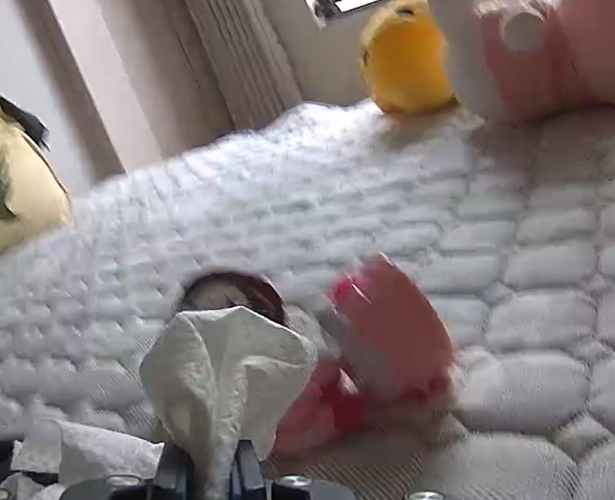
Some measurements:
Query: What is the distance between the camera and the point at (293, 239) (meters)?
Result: It's 0.663 meters away.
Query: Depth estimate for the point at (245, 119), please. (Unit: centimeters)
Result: Approximately 257.1 centimeters.
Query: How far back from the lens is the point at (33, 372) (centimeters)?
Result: 54.3 centimeters or so.
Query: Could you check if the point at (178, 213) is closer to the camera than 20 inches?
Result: no
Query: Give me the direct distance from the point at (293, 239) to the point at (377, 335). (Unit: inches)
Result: ~14.7 inches
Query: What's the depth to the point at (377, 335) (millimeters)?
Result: Its depth is about 298 millimeters.
